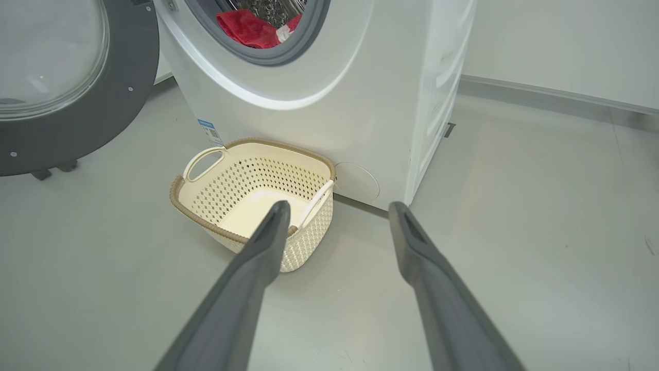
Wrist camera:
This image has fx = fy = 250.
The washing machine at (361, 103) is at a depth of 39.3 centimeters.
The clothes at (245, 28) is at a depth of 46.7 centimeters.
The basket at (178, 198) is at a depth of 45.6 centimeters.
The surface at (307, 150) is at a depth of 52.6 centimeters.
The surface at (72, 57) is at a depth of 37.4 centimeters.
